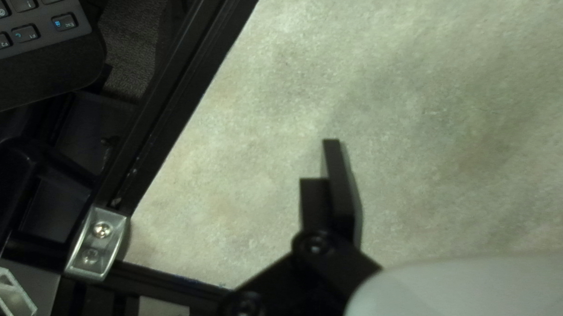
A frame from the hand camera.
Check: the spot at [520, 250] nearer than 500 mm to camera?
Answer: Yes.
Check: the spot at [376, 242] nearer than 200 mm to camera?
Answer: No.
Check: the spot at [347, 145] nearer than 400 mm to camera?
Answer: Yes.
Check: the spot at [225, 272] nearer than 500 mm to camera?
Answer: Yes.
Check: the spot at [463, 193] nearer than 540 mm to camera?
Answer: Yes.
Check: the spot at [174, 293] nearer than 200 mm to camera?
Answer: No.
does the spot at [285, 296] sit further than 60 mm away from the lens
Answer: Yes.
